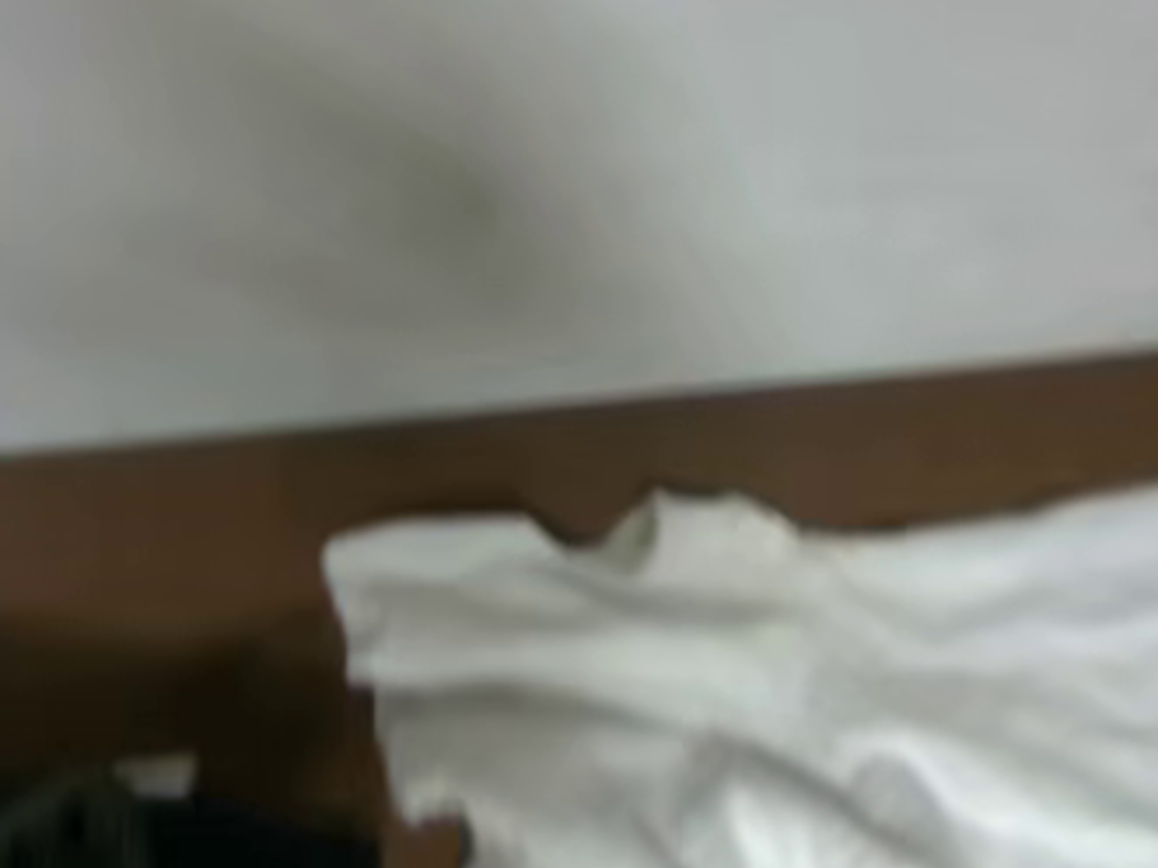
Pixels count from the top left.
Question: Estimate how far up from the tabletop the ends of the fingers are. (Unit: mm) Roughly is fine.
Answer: The tips are 336mm up.

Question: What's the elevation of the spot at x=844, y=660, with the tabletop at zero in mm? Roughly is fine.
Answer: Its height is 0mm.

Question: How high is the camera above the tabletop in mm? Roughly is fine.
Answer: The camera is at 436mm.

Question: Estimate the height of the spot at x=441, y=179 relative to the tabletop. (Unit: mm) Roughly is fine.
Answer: It's 155mm up.

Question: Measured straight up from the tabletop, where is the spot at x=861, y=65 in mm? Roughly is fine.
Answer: Its height is 200mm.

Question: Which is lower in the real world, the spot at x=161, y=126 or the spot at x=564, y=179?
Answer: The spot at x=564, y=179 is lower.

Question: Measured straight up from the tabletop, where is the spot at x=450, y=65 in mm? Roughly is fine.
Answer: Its height is 203mm.

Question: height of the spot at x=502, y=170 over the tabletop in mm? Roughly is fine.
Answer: Its height is 158mm.

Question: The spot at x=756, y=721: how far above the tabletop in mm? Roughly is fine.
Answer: It's 0mm up.

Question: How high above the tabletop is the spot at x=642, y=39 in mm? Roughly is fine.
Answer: Its height is 212mm.

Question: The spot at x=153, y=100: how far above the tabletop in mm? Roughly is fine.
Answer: Its height is 193mm.

